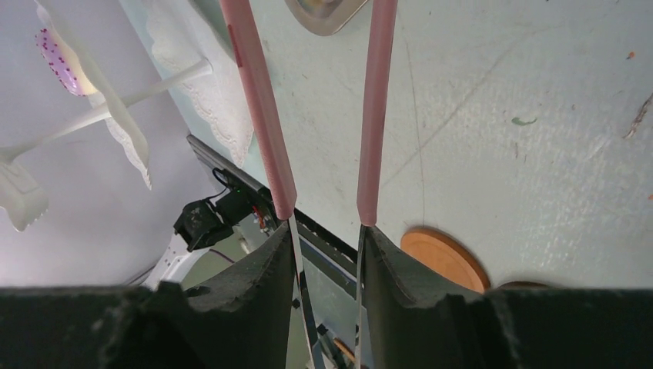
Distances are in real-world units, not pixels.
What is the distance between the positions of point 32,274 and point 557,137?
1.045 meters

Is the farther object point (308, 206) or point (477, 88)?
point (308, 206)

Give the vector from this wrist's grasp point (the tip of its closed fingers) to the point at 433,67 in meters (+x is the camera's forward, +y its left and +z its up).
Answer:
(0.044, -0.061, 0.087)

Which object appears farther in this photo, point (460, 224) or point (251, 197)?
point (251, 197)

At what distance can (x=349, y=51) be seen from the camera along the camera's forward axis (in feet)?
0.778

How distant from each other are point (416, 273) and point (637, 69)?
12.4 cm

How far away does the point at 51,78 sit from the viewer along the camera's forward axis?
0.664m

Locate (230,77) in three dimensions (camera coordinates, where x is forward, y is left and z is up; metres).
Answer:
(0.415, 0.124, 0.136)

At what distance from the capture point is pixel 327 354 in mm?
1065

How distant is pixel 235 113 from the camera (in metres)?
0.479

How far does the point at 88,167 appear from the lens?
76.8cm

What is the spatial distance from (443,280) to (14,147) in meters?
0.456

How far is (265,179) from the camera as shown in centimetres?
56.9

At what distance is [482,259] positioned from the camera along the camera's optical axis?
0.853 feet

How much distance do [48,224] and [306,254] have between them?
2.030 feet

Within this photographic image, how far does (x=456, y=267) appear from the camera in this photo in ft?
0.923

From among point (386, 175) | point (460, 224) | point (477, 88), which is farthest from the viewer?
point (386, 175)

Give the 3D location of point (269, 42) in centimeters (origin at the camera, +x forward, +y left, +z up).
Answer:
(30.9, 5.6, 13.4)

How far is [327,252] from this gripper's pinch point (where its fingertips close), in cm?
39.9

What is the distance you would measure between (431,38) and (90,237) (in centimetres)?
94.9

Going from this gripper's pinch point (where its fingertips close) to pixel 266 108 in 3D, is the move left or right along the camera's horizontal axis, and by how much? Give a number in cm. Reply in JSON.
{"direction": "left", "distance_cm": 1.9}

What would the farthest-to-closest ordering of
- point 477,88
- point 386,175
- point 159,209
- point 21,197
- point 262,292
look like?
point 159,209 → point 21,197 → point 386,175 → point 477,88 → point 262,292

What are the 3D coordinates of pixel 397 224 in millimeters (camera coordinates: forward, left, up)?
(325, -67, -38)

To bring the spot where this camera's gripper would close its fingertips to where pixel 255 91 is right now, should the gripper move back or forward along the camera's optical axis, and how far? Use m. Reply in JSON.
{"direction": "back", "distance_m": 0.051}

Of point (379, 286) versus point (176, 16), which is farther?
point (176, 16)

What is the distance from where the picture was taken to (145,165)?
1.078 ft

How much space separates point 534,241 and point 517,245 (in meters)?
0.015
